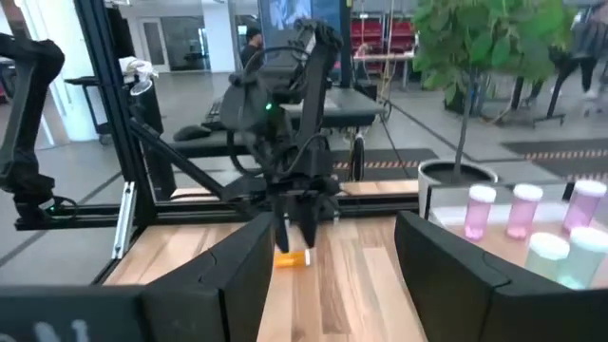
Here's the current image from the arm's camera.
Input: Guess how far the spot at (540, 118) is from the lens. Answer in metres. Digits only.
Output: 4.1
Input: The spot at (376, 132) from the spot at (357, 275), distance, in metres? Digits only.
Output: 3.7
Input: What depth would a depth sensor at the camera report for the spot at (217, 62), in metres? Digits only.
Output: 4.7
